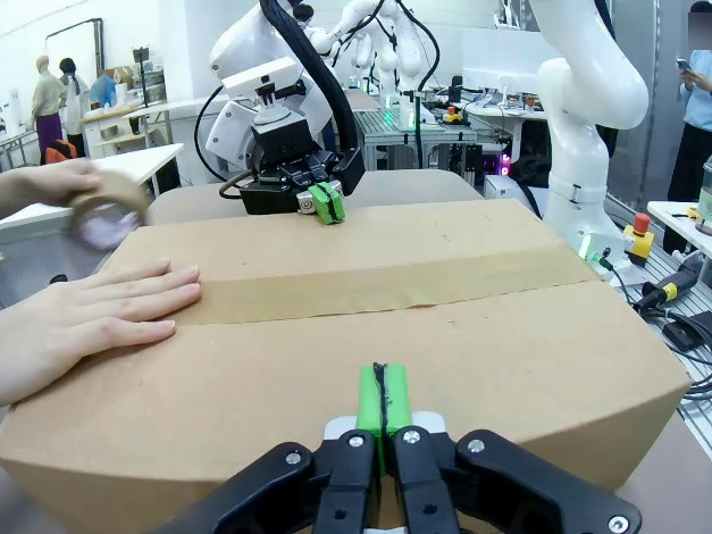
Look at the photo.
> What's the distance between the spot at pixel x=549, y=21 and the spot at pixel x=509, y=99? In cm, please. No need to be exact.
About 179 centimeters, straight-line.
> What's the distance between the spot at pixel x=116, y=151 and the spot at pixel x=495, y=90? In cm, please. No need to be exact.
About 343 centimeters, straight-line.
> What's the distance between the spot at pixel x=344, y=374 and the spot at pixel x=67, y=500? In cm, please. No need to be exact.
About 15 centimeters, straight-line.
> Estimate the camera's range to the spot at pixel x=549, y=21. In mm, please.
500 millimeters, roughly.
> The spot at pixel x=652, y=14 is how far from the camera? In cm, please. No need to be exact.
It's about 217 centimeters away.
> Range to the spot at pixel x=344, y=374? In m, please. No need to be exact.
Roughly 0.17 meters.
